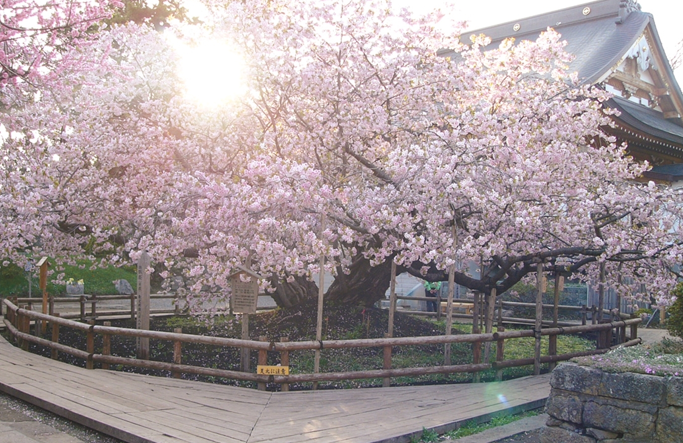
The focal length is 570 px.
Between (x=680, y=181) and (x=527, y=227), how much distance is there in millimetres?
12981

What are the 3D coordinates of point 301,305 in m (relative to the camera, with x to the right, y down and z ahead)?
(-0.93, 1.97, 13.33)

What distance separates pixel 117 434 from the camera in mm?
6095

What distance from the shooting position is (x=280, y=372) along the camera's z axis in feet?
26.3

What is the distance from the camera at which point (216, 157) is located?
1163 cm

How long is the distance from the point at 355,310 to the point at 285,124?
4.63m

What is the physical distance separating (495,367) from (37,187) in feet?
30.4

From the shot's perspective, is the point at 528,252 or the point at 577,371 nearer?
the point at 577,371

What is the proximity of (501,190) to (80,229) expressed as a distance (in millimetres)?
8454

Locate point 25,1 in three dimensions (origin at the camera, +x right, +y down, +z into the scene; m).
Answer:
(-3.59, -2.50, 6.47)

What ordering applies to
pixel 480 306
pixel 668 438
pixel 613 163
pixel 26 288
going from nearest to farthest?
pixel 668 438 < pixel 613 163 < pixel 480 306 < pixel 26 288

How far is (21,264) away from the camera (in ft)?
43.7

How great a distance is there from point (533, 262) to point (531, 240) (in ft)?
1.33

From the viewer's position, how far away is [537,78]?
12159 millimetres

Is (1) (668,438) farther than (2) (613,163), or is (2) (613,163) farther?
(2) (613,163)

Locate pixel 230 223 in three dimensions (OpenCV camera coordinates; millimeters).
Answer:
(-1775, 32, 9085)

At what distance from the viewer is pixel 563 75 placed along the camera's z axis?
11416mm

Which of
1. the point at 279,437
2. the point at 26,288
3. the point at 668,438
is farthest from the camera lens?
the point at 26,288

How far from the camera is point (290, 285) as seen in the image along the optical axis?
44.3ft

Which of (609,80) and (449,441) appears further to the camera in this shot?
(609,80)

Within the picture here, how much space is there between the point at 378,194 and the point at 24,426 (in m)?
5.90

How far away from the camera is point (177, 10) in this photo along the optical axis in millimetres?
21405

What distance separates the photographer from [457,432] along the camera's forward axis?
6.63m
